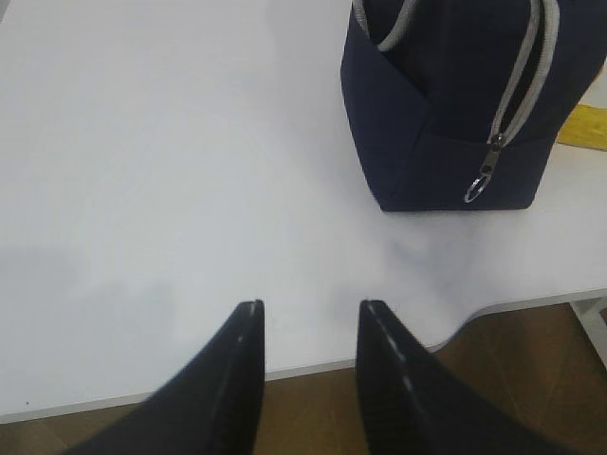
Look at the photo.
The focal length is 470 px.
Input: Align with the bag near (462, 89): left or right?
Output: right
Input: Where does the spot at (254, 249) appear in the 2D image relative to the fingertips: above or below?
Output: above
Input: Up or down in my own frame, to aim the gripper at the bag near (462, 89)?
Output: up
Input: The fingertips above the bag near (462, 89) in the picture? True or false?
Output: false
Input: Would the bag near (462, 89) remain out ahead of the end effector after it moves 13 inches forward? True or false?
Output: false
